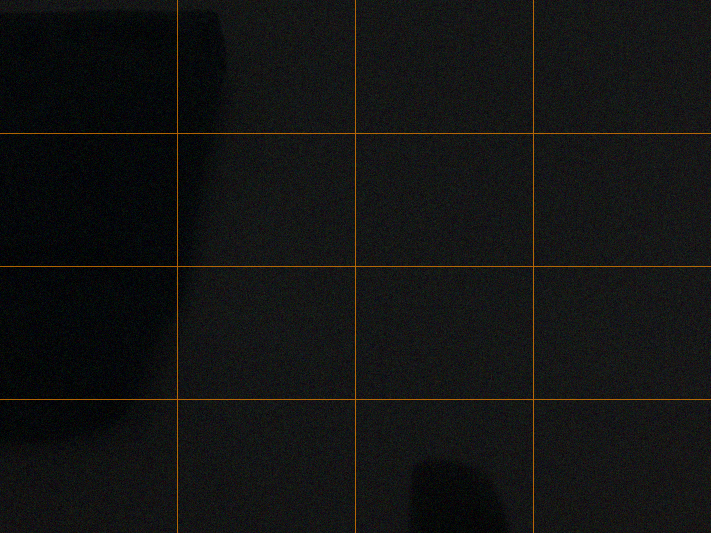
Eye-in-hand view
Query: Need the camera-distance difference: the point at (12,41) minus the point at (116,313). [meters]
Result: 0.084 metres
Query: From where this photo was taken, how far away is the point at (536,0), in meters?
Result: 0.667 metres
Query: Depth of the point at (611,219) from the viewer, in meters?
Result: 0.572 metres
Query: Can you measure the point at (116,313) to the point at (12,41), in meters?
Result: 0.174 metres
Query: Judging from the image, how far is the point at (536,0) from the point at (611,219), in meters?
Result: 0.159 metres
